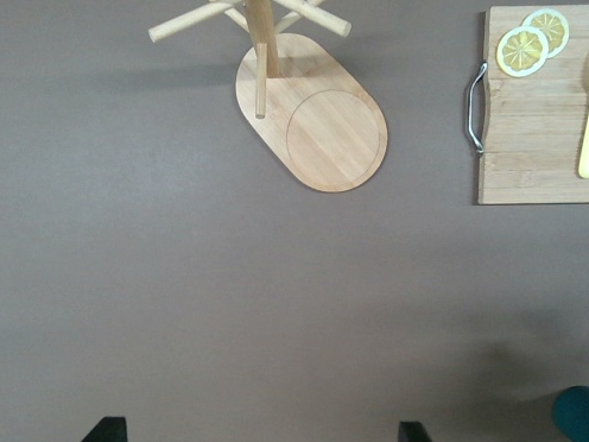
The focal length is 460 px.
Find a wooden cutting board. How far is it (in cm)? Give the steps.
Pixel: (537, 149)
Endpoints: (570, 6), (573, 203)
Span in pixels = sqrt((573 - 570)^2 + (203 - 6)^2) = 197 px
Actual span: about 23.9 cm
Depth = focal length * actual span / span in pixels = 460 * 23.9 / 197 = 55.8 cm
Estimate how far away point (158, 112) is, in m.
0.59
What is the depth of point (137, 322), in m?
0.64
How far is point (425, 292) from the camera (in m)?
0.62
